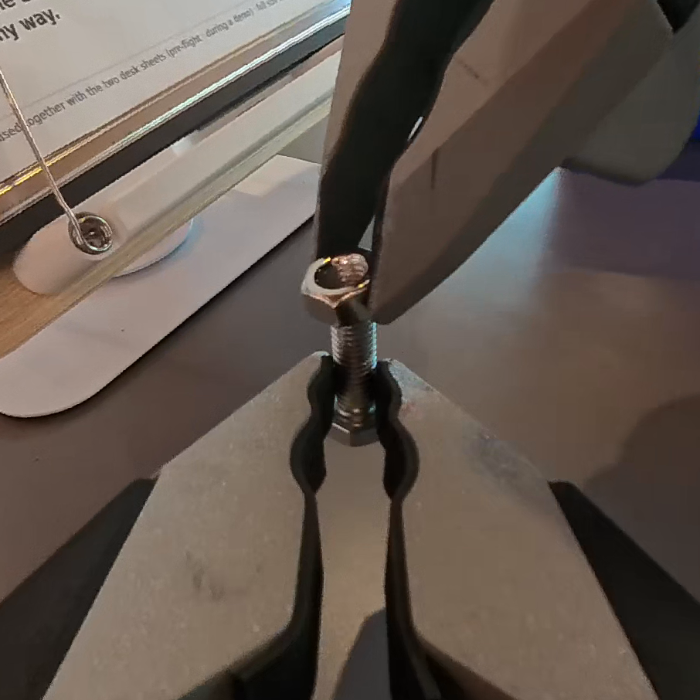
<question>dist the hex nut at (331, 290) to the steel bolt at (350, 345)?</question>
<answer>roughly 1.2 centimeters</answer>
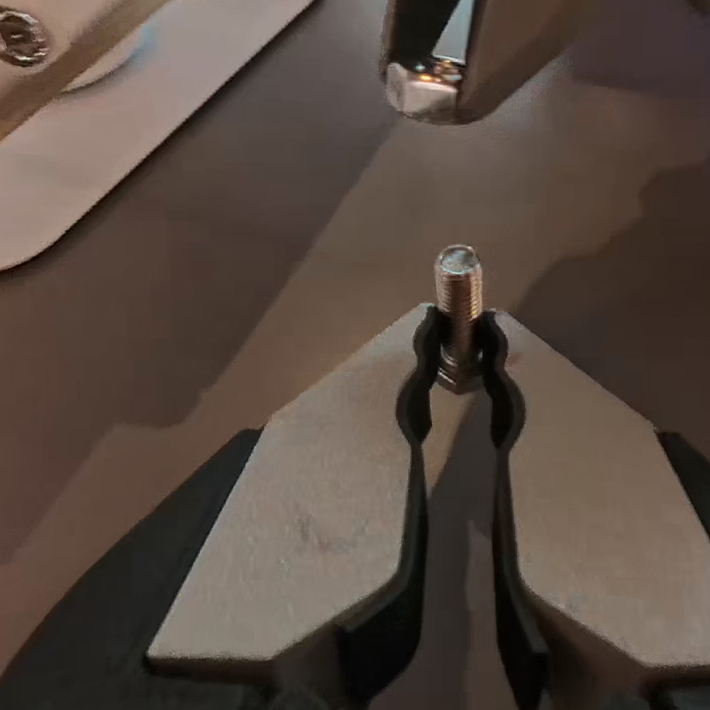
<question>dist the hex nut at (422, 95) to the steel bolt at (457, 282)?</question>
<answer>roughly 3.5 centimeters</answer>
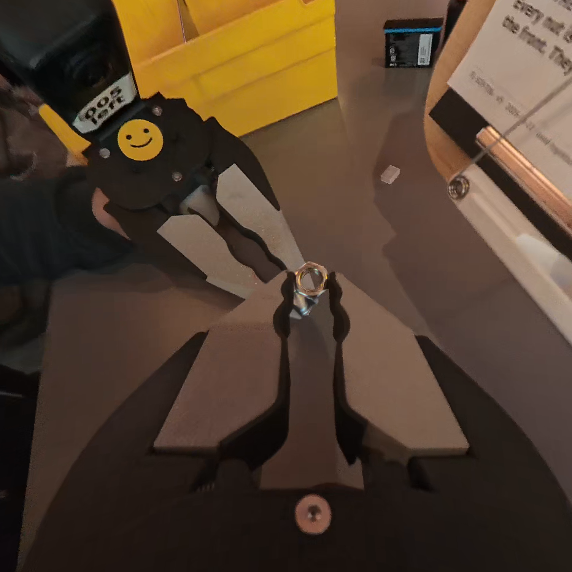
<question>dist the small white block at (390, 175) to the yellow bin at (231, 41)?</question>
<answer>roughly 17.9 centimeters</answer>
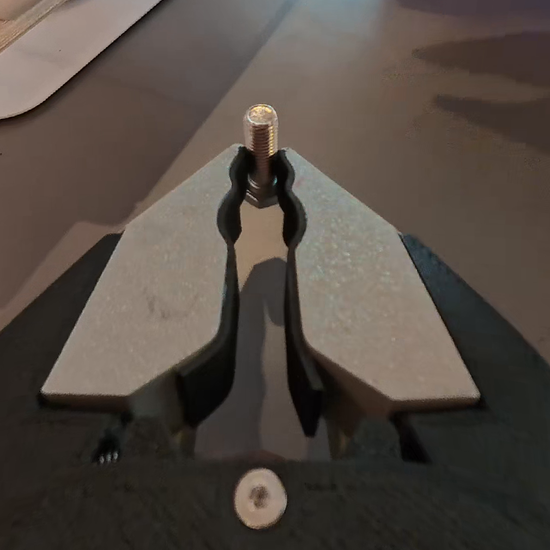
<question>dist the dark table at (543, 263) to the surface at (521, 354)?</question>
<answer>roughly 13.6 centimeters</answer>
